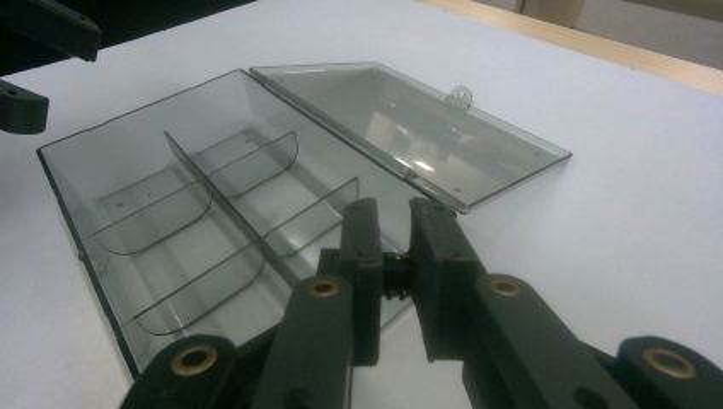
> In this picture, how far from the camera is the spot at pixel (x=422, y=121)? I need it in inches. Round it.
11in
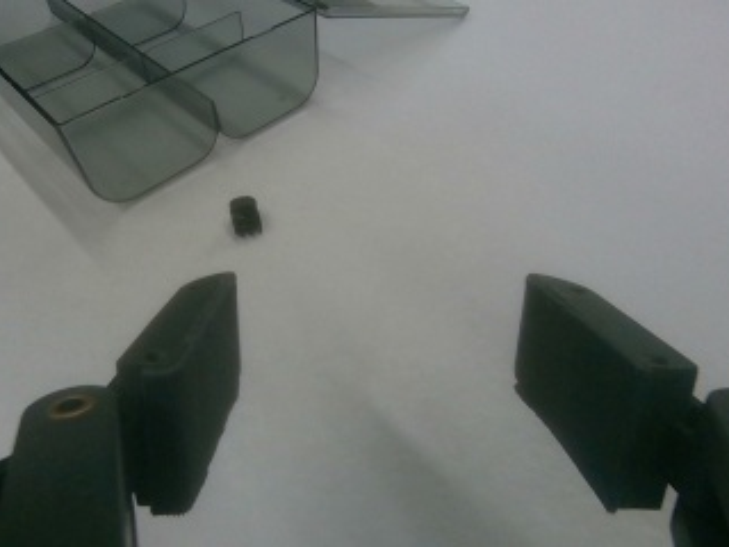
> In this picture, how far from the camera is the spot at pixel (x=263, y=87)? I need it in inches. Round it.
9in
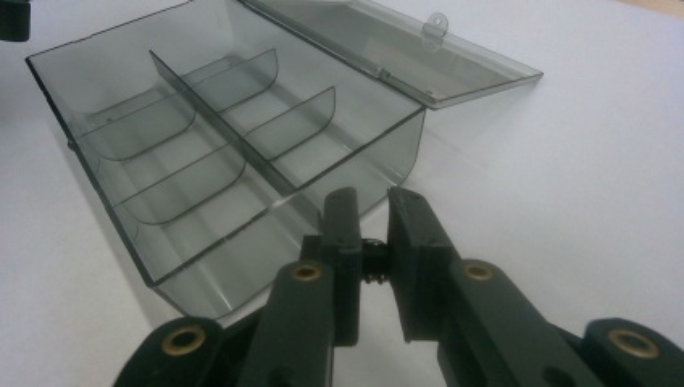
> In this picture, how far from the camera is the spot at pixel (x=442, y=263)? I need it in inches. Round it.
3in
